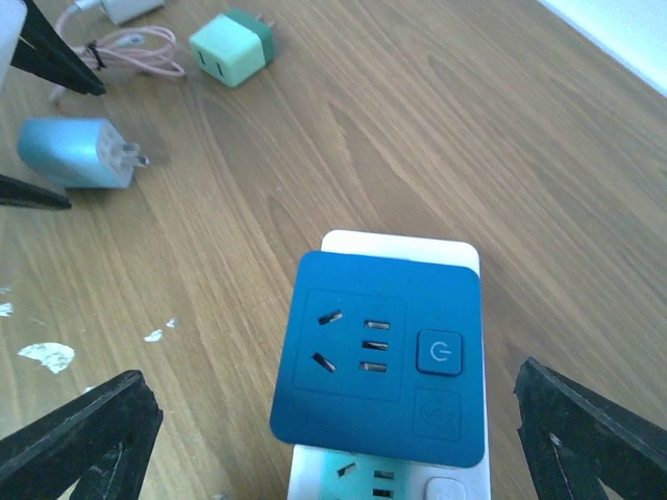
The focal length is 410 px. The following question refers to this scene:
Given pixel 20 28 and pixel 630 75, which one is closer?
pixel 20 28

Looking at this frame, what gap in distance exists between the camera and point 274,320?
0.216 metres

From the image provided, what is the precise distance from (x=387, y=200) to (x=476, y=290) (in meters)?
0.129

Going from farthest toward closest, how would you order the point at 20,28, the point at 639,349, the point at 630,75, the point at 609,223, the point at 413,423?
the point at 630,75 → the point at 609,223 → the point at 639,349 → the point at 20,28 → the point at 413,423

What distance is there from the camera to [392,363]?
0.118 meters

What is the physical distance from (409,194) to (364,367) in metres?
0.155

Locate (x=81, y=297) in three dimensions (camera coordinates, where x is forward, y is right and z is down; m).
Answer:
(0.219, -0.137, 0.025)

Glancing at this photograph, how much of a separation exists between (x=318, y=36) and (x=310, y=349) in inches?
11.01

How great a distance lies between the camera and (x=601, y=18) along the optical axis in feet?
1.082

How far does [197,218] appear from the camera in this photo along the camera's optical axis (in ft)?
0.795

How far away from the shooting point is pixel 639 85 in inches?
11.84

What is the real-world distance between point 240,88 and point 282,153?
2.72 inches

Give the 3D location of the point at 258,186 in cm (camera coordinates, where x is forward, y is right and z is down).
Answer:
(25.3, -4.7, -4.0)

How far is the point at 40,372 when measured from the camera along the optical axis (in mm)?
201

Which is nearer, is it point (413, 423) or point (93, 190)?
point (413, 423)

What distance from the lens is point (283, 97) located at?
288 millimetres

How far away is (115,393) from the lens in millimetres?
77

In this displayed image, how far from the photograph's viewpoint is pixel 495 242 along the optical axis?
0.239 meters

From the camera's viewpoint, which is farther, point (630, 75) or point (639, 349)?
point (630, 75)

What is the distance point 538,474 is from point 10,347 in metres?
0.241

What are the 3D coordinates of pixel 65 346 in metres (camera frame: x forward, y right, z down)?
(0.207, -0.138, 0.049)

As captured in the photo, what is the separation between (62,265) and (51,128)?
0.244 feet

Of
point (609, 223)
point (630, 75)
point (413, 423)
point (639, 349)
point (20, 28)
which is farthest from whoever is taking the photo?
point (630, 75)
